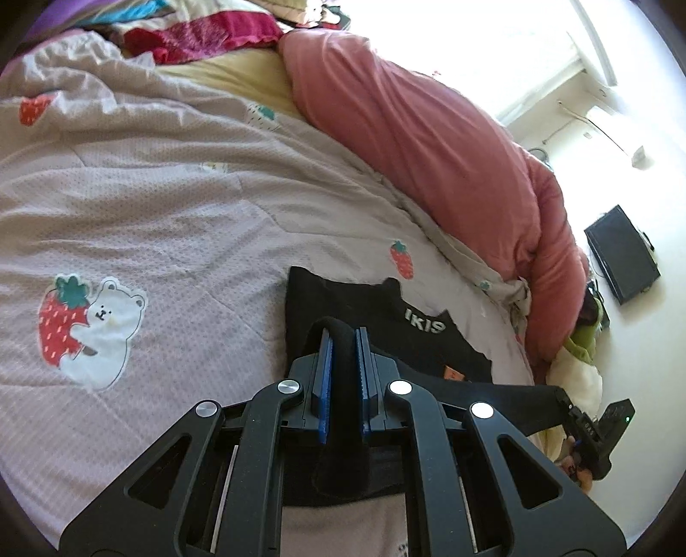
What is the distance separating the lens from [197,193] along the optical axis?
222 mm

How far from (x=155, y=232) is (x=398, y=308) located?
289 mm

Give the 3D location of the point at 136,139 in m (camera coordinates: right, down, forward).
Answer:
(-0.224, -0.145, 0.191)

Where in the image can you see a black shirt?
(377,325)

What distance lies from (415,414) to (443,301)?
404mm

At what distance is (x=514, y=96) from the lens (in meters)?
1.957

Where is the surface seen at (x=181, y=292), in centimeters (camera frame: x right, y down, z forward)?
(-12.9, 1.5, 18.1)

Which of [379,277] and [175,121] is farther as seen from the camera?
[379,277]

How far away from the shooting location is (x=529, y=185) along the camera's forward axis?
45.9 cm

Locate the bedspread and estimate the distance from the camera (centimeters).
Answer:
[171, 205], 20.2 centimeters

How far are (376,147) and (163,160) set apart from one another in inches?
13.78

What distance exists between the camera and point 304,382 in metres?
0.084

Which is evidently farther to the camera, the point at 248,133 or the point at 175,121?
the point at 248,133

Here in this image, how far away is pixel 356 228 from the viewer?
0.375m

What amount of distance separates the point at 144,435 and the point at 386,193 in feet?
1.618

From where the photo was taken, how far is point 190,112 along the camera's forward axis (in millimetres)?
229

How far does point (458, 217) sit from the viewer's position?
485 millimetres

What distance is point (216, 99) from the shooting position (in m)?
0.278

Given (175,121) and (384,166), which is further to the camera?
(384,166)
